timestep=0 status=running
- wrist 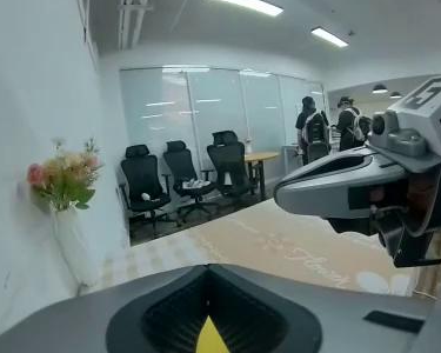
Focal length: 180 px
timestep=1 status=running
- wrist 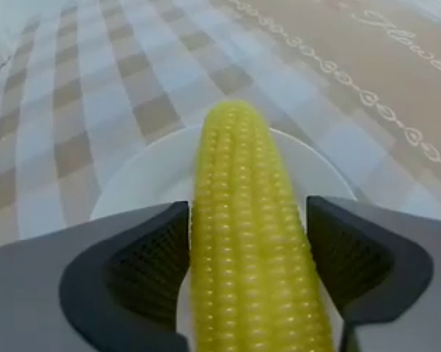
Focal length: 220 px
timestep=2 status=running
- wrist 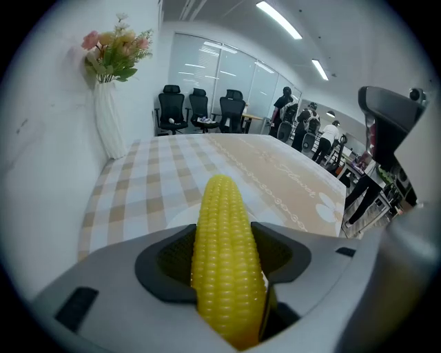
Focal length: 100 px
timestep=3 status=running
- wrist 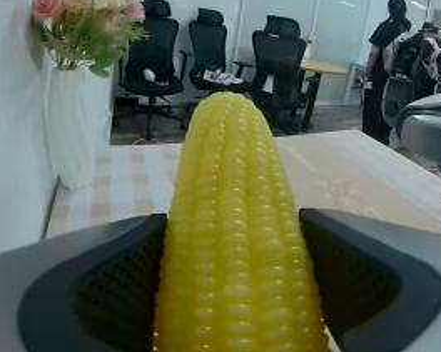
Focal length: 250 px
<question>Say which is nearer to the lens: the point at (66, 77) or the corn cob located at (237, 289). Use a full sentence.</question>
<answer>The nearer to the camera, of the point at (66, 77) and the corn cob located at (237, 289), is the corn cob located at (237, 289).</answer>
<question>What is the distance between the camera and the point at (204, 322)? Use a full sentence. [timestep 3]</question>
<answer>Seen from the camera, the point at (204, 322) lies at a depth of 0.09 meters.</answer>
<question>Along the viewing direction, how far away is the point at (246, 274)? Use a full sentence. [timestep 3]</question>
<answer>The camera is separated from the point at (246, 274) by 0.09 meters.</answer>
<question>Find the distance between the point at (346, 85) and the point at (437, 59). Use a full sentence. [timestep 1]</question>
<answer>A string stretched from the point at (346, 85) to the point at (437, 59) would measure 0.17 meters.</answer>
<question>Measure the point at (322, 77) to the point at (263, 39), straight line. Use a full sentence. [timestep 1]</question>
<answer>In the real scene, the point at (322, 77) and the point at (263, 39) are separated by 0.08 meters, point to point.</answer>
